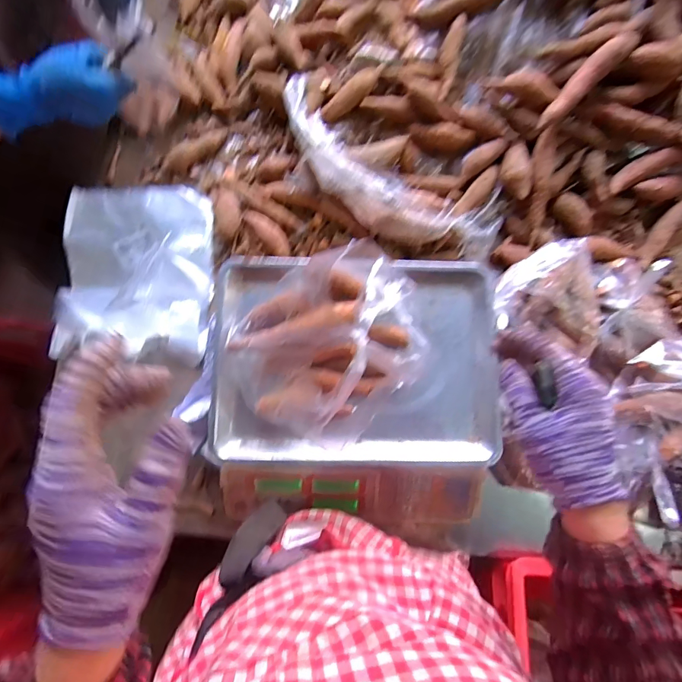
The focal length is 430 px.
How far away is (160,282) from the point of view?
0.616m

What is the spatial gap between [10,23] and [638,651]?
821 mm

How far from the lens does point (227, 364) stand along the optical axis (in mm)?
502

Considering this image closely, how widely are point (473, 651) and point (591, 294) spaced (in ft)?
1.512

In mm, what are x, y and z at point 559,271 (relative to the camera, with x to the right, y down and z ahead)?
(282, -90, 553)

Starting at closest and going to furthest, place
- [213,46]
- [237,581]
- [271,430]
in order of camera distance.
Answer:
1. [237,581]
2. [271,430]
3. [213,46]

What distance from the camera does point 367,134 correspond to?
25.70 inches

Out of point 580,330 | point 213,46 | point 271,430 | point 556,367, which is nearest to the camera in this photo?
point 556,367

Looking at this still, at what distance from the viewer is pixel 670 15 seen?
23.67 inches

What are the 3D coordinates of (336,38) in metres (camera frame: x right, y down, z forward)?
(-0.006, -0.452, 0.639)

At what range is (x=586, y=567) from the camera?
298 mm

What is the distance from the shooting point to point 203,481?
1.932 feet

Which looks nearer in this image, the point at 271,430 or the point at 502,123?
the point at 271,430

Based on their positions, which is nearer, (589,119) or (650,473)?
(650,473)

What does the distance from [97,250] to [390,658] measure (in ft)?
2.036

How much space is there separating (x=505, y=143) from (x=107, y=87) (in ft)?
1.701

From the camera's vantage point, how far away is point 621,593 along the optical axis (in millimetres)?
286

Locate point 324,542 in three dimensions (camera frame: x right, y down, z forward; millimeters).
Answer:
(-17, 208, 442)

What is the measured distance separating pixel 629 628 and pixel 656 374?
35.2 centimetres

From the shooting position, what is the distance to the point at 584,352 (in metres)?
0.552

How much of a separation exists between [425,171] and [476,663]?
60.5 centimetres

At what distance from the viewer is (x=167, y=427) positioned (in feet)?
0.696

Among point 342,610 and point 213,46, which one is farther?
point 213,46
